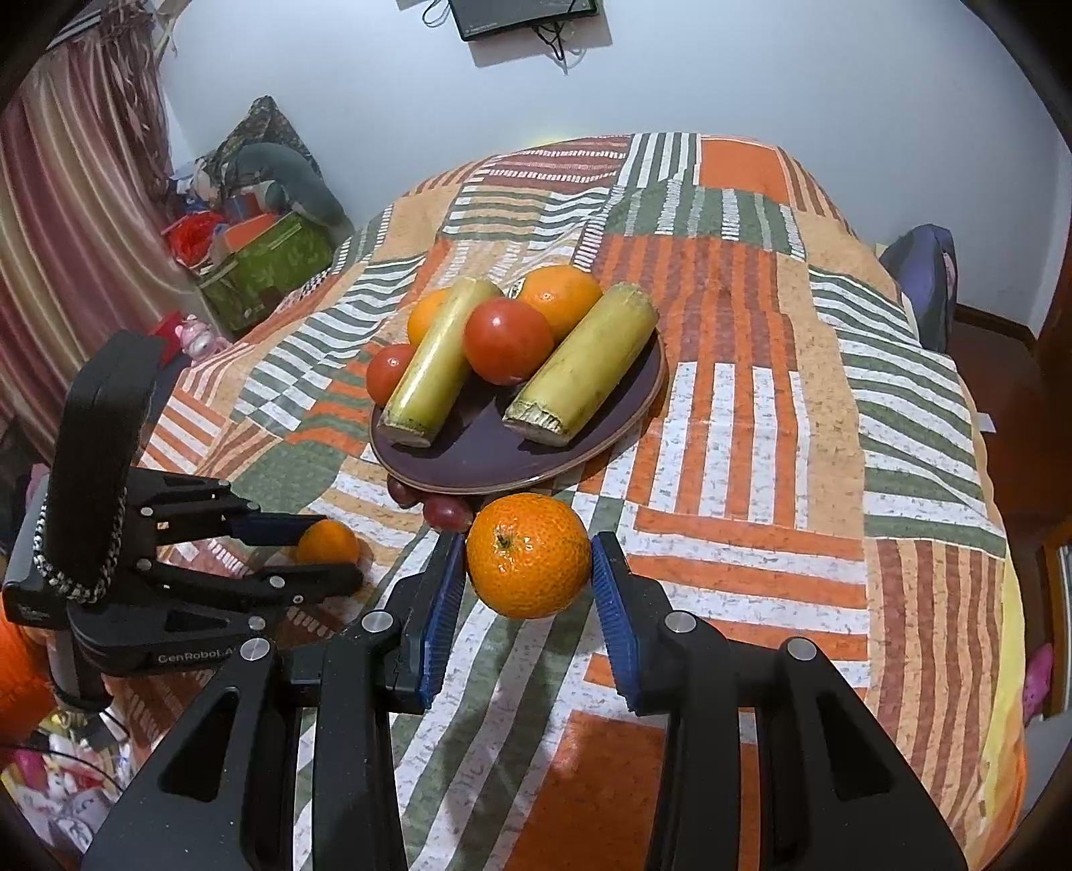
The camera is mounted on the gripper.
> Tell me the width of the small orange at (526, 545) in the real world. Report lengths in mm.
34
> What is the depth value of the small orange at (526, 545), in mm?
104
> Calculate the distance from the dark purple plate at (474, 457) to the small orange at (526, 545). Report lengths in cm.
13.4
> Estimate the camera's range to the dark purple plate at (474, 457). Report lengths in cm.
23.3
